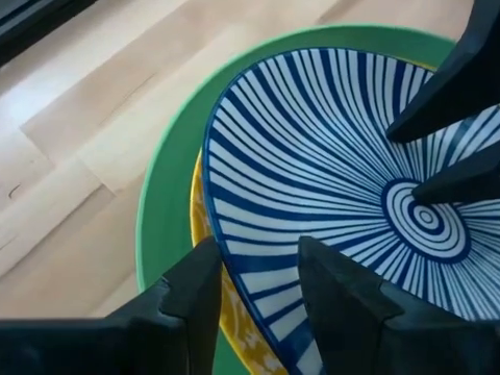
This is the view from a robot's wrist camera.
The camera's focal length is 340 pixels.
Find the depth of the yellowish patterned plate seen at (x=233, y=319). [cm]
12.2 cm
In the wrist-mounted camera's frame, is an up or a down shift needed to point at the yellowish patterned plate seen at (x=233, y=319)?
Down
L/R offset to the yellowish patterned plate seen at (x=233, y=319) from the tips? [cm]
Left: 0.9 cm
